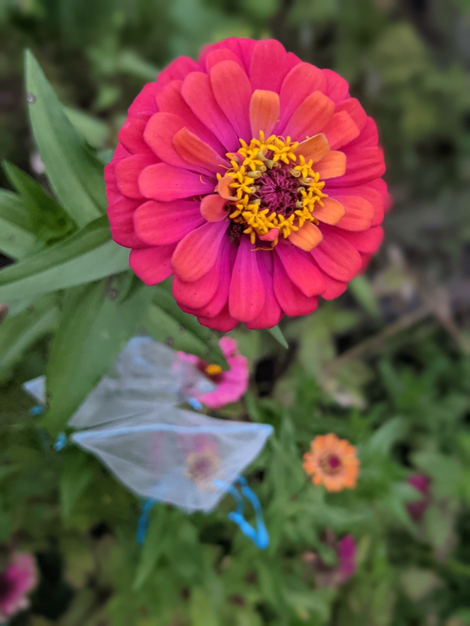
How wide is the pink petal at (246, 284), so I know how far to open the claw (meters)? Close to 0.010 meters.
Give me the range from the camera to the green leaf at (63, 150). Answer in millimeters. Looks like 227 millimeters.
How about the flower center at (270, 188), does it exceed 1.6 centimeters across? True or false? True
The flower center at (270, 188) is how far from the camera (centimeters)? It's about 22.0 centimeters away.
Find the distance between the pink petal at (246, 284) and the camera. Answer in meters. 0.211 meters from the camera.
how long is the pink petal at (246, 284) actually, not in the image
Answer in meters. Best guess, 0.025 meters.
